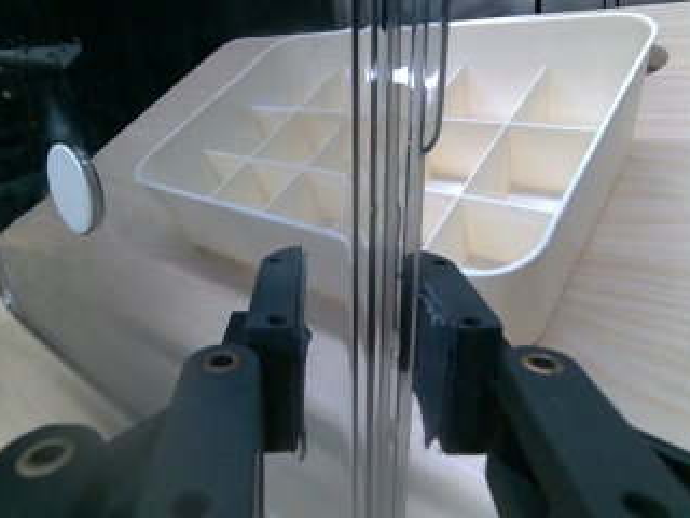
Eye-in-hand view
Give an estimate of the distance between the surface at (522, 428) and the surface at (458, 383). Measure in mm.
15 millimeters.

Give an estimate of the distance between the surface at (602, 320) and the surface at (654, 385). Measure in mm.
36 millimeters.

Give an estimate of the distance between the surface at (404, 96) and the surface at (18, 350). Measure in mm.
417 millimeters.

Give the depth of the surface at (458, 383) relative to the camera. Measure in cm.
7.7 centimeters.

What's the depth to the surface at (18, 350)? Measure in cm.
36.6 centimeters.

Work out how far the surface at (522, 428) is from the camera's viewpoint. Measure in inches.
2.5 inches.

